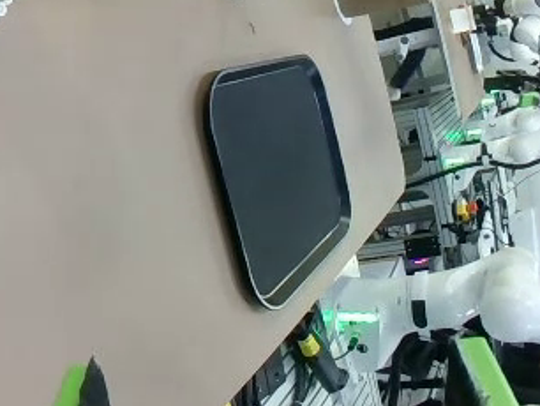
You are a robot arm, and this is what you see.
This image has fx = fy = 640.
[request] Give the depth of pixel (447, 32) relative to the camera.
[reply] 2.435 metres
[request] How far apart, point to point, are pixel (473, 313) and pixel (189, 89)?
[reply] 0.765 metres
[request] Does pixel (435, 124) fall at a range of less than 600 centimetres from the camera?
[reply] yes
